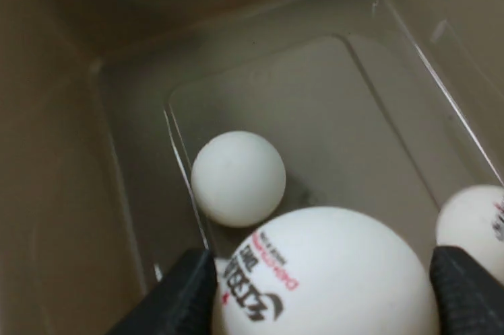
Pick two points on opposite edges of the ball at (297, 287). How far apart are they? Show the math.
Actual span: about 3.5 cm
Opposite edges: (219, 287), (431, 287)
Span in the image = 431 - 219 = 212 px
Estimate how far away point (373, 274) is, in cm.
9.4
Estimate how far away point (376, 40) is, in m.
0.322
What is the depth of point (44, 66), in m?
0.264
